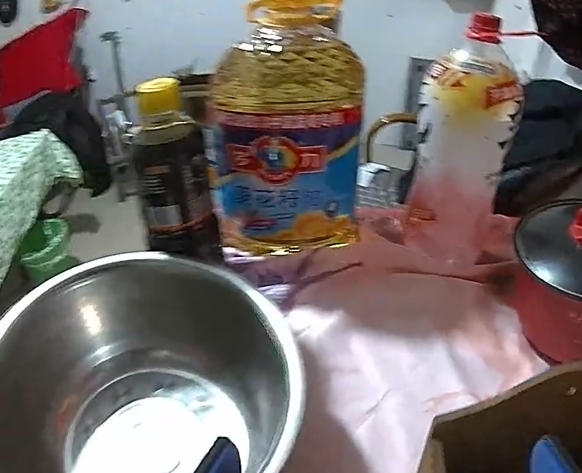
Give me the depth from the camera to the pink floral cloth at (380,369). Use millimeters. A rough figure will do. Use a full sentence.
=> Relative to the camera, the pink floral cloth at (380,369) sits at a depth of 430 mm.
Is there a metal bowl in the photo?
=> Yes, there is.
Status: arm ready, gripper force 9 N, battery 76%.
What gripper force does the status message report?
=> The reported gripper force is 9 N.
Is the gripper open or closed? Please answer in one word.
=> Open
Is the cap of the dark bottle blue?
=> No, the cap of the dark bottle is yellow.
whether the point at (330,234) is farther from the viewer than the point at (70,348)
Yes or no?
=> Yes.
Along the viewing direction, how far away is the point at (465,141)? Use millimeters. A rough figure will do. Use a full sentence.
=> The distance between the camera and the point at (465,141) comes out to 415 mm.
